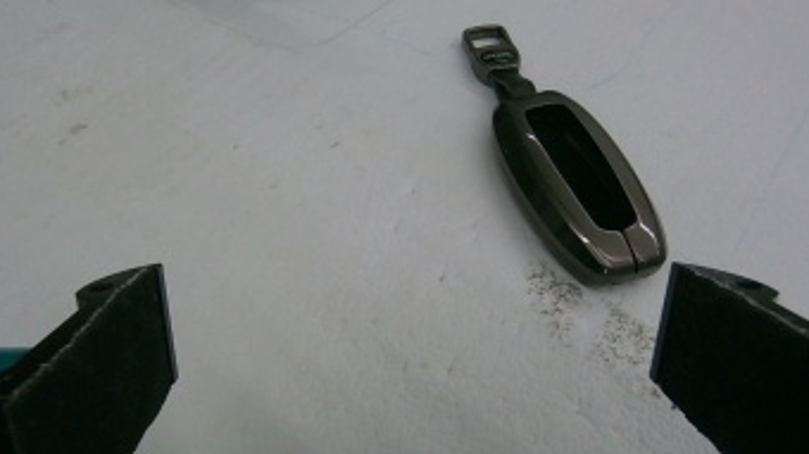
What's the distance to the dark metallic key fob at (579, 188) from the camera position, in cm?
17.5 centimeters
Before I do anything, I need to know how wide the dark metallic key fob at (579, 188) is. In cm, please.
3.9 centimeters
